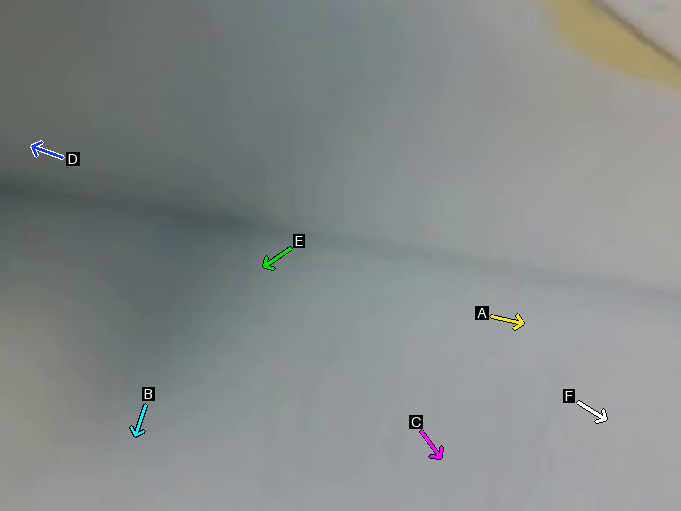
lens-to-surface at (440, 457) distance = 75cm
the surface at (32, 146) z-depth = 70cm
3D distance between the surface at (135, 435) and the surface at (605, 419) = 24cm
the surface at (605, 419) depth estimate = 77cm
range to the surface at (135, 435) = 72cm
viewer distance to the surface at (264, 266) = 77cm
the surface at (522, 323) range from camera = 78cm
